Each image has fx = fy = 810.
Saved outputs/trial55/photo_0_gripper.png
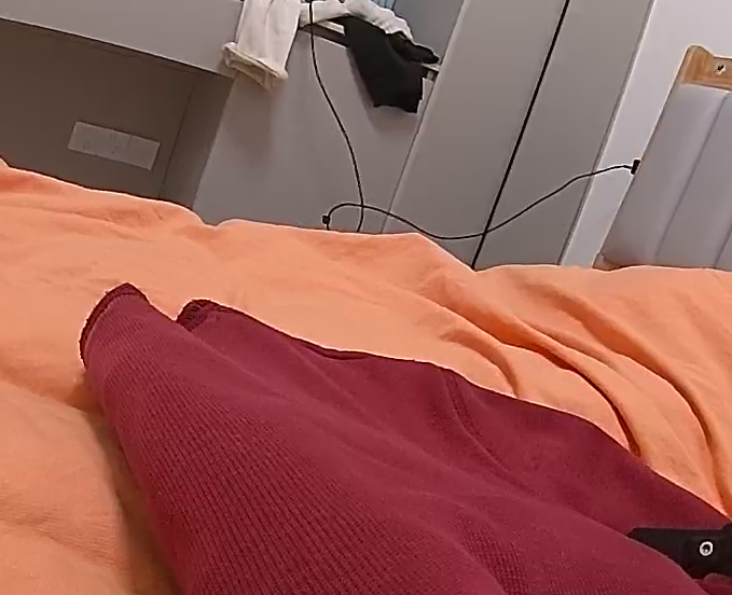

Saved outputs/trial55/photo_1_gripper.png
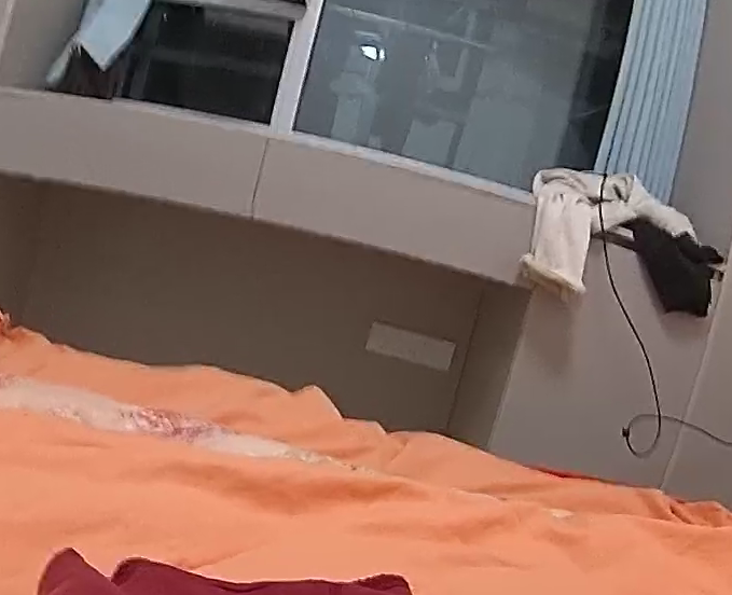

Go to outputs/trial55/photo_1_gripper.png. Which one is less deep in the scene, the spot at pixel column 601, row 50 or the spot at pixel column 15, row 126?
the spot at pixel column 15, row 126
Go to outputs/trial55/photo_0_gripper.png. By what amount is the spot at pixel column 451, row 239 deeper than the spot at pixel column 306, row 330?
1593 mm
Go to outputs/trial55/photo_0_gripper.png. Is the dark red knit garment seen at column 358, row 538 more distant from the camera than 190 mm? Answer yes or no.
no
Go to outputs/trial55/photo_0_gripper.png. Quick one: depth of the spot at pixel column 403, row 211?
2003 mm
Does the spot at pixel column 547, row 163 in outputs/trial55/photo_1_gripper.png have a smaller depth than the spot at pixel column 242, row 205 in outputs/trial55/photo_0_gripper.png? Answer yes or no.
no
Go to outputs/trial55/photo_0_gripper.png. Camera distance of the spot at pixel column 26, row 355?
290 mm
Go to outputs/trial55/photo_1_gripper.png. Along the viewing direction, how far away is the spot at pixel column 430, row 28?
2595 mm
